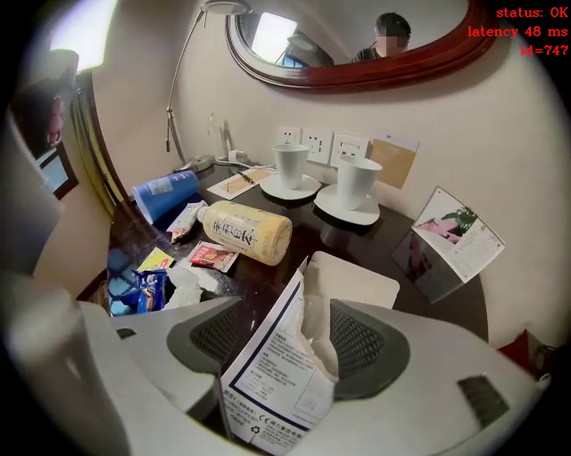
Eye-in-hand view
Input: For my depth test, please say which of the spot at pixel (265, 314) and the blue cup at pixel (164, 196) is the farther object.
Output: The blue cup at pixel (164, 196).
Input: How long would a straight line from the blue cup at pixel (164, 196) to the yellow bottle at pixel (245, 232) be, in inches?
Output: 9.8 inches.
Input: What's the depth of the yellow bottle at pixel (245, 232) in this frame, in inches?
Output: 5.7 inches.
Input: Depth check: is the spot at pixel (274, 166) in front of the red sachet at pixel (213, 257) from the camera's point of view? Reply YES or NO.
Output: NO.
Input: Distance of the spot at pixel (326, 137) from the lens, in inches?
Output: 11.8 inches.
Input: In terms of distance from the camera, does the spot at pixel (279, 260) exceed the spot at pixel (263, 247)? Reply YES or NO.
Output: YES.
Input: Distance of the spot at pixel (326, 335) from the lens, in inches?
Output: 4.6 inches.
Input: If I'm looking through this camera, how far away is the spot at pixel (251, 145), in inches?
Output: 18.4 inches.
